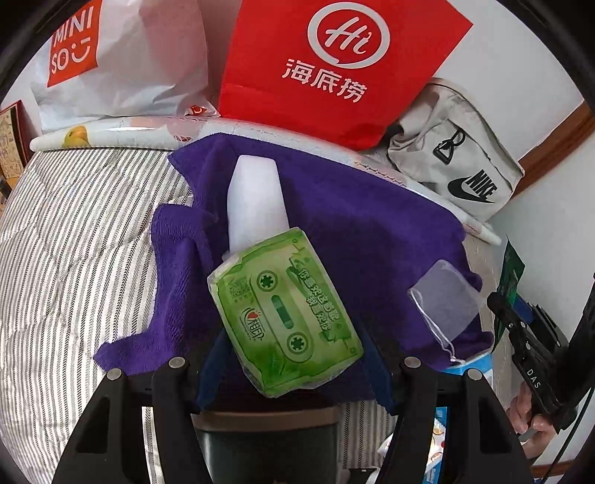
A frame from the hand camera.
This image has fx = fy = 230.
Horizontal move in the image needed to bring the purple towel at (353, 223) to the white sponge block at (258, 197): left.
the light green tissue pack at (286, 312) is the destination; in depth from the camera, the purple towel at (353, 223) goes closer
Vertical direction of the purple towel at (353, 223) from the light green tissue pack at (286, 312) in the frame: up
